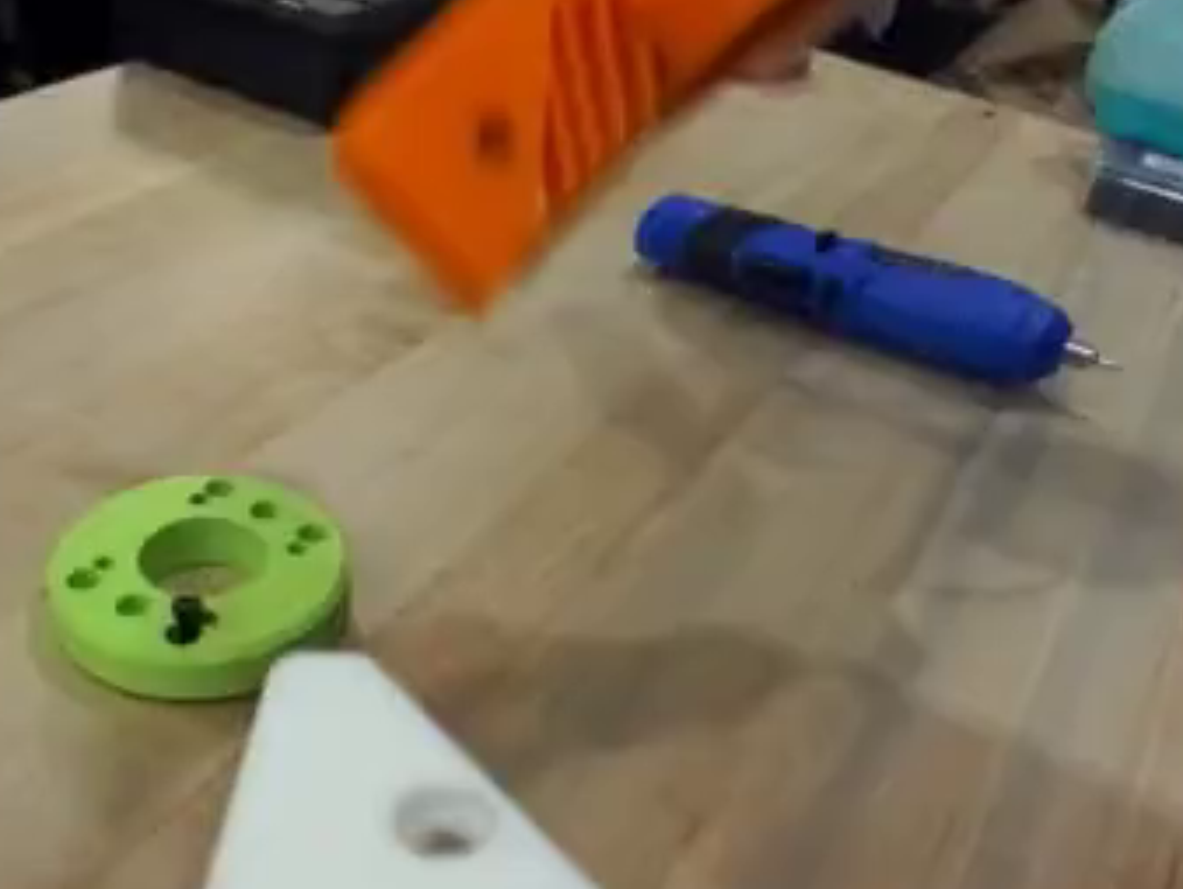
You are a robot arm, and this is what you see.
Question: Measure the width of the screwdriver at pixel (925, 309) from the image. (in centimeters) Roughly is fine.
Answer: 4 cm.

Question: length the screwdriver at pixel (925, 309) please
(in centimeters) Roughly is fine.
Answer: 24 cm.

